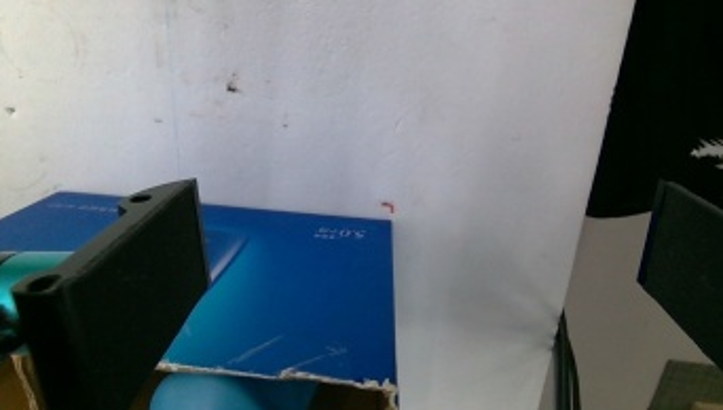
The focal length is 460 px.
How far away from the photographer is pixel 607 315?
1.108 m

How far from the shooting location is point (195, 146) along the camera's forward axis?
1.075 feet

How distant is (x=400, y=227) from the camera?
343 mm

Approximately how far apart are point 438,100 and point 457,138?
0.030 metres

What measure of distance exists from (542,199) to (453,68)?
0.116 meters

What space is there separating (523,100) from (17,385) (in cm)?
36.8

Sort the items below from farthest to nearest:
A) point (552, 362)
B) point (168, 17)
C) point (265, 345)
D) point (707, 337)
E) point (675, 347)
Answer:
point (675, 347)
point (552, 362)
point (168, 17)
point (265, 345)
point (707, 337)

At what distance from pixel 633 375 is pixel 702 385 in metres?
0.189

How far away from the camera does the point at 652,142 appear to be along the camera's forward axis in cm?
37.3

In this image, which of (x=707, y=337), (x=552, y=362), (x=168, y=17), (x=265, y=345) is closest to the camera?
(x=707, y=337)

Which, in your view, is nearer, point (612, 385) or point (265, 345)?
point (265, 345)

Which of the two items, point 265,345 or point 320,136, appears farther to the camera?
point 320,136

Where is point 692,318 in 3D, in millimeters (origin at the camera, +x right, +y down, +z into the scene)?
(62, 21, 83)

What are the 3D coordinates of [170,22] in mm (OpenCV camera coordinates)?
(-123, -119, 297)

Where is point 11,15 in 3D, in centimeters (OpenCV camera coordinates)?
(-22.6, -12.3, 30.1)

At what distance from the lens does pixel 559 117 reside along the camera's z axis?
30.7cm

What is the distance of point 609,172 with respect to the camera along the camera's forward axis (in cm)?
39.7

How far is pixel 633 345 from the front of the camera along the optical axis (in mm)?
1138

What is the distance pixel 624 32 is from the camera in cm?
28.5

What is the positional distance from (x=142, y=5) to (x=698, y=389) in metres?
1.485

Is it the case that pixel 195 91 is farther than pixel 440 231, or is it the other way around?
pixel 440 231

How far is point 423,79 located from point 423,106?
0.72 inches

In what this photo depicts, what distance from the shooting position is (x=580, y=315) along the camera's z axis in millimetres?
1110
